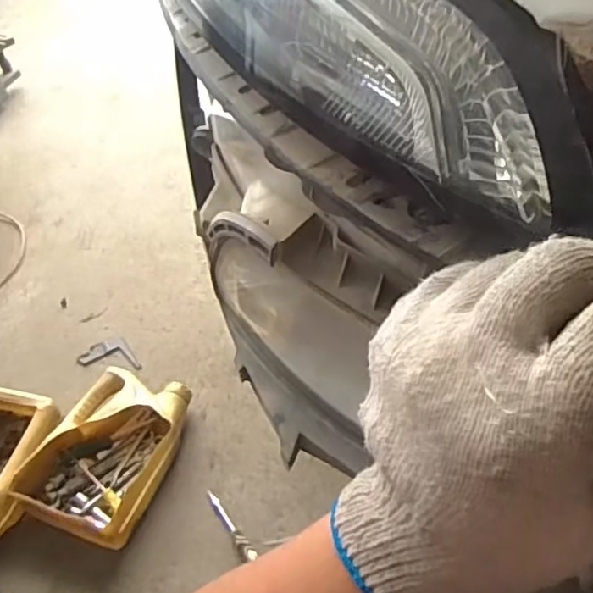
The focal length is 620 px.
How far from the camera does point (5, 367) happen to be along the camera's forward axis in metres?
1.319

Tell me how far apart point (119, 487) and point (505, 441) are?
1.055m

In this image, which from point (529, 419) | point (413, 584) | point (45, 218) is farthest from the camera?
point (45, 218)

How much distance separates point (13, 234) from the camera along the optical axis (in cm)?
163.8

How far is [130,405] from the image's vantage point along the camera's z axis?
3.718 ft

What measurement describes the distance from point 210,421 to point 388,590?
0.984 m

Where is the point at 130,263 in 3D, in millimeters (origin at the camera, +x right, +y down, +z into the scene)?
(-405, -80, 1498)

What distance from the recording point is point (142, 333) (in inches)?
52.54

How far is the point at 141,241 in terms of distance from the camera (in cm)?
154.3

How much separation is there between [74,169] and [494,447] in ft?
6.088

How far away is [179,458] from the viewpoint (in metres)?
1.130

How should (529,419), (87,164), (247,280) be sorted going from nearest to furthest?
1. (529,419)
2. (247,280)
3. (87,164)

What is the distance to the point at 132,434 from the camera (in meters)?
1.159

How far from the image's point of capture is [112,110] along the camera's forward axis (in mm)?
2044

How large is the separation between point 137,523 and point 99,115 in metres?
1.438

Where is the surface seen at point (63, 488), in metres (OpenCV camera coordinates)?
(-0.413, 0.338, 1.098)

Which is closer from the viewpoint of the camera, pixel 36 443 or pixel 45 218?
pixel 36 443

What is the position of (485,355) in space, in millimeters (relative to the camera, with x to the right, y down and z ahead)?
(50, 16, 165)

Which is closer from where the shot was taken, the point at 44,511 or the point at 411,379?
the point at 411,379

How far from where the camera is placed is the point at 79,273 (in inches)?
59.09

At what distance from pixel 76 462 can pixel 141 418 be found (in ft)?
0.444

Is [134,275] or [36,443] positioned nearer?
[36,443]

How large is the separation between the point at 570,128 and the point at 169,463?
1034 millimetres
